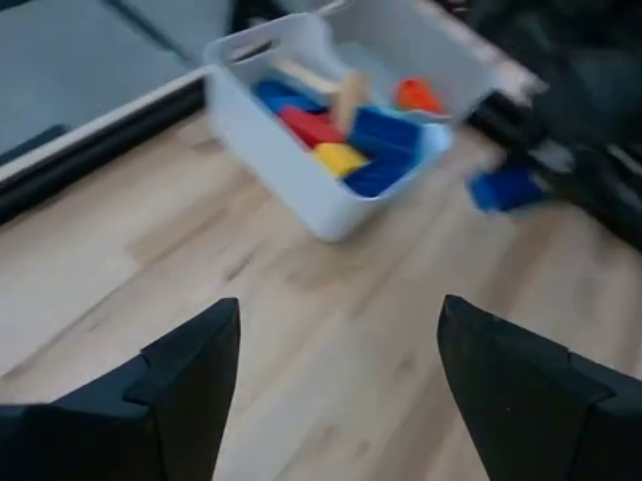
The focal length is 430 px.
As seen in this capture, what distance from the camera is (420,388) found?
350 mm

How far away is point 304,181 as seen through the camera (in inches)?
13.78

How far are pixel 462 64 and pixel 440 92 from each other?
4.0 cm

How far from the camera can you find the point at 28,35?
58.96 inches

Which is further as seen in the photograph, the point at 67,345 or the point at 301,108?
the point at 301,108

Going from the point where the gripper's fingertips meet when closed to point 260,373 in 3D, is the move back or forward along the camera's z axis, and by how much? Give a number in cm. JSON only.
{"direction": "forward", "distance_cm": 20.5}

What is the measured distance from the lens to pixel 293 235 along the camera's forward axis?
1.265 feet

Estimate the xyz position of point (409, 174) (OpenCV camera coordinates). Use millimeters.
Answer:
(71, -53, 353)

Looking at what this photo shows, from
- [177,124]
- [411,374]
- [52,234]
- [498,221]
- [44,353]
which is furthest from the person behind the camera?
[498,221]

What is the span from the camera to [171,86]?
0.418 metres

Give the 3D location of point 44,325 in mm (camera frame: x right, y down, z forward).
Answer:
(-189, 58, 283)

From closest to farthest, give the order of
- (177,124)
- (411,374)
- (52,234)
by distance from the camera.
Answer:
(52,234) → (411,374) → (177,124)

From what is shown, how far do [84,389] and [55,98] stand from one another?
1664 millimetres

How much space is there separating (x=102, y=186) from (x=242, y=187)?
11.9 centimetres

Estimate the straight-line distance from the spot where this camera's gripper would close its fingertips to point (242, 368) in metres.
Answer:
0.225

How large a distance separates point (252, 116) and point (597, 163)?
0.398m

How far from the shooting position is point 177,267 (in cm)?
33.5

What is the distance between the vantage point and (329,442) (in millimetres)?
306

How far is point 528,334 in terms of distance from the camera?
0.085 metres

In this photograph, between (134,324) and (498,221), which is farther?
(498,221)

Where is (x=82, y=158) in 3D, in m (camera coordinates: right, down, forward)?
(-0.192, -0.066, 0.337)

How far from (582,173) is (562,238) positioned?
0.086 m

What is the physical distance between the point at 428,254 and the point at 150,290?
0.838ft

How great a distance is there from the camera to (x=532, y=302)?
1.423ft

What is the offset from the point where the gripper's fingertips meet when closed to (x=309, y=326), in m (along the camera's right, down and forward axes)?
(-0.013, 0.049, 0.237)

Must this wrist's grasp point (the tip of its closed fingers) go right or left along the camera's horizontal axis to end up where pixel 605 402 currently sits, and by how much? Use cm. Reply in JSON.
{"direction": "right", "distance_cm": 3.4}

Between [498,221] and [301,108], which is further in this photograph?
[498,221]
